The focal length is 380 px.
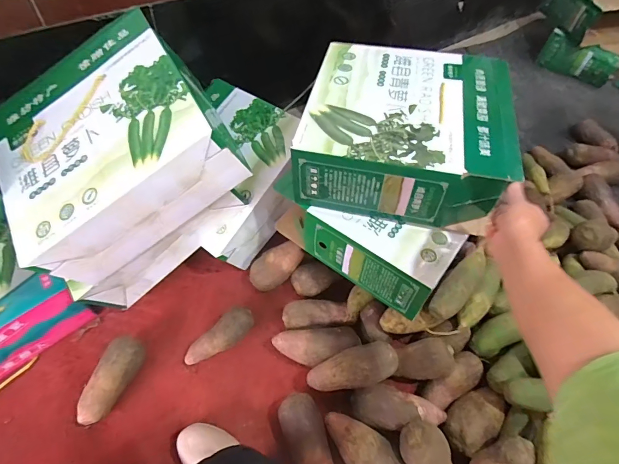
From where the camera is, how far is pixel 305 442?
0.652 metres

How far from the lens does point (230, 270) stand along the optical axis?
924mm

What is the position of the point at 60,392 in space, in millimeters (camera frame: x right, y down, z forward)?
(-481, 310, 728)

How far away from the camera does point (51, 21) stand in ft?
2.252

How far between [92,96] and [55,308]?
405 millimetres

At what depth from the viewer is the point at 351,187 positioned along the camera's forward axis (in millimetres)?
643

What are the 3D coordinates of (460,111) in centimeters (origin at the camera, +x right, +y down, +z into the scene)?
(26.4, -21.2, 66.0)

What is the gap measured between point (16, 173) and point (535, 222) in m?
0.785

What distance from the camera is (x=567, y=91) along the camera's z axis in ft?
5.051

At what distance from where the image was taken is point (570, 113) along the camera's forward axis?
138.2 centimetres

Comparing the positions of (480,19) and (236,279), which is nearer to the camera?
(236,279)

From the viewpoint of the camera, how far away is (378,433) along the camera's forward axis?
67.8 centimetres

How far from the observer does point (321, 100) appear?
680 mm

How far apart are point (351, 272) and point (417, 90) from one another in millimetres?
364

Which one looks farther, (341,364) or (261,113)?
(261,113)

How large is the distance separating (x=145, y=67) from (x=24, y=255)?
0.344 m

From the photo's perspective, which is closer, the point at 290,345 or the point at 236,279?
the point at 290,345

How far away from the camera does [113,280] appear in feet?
2.344

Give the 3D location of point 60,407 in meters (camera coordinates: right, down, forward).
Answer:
(-0.470, 0.332, 0.712)

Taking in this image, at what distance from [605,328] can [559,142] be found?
125.4 centimetres

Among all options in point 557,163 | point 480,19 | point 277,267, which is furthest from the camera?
point 480,19

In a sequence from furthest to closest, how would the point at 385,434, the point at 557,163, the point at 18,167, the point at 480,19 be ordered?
the point at 480,19 → the point at 557,163 → the point at 385,434 → the point at 18,167

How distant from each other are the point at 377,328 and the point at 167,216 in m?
0.473
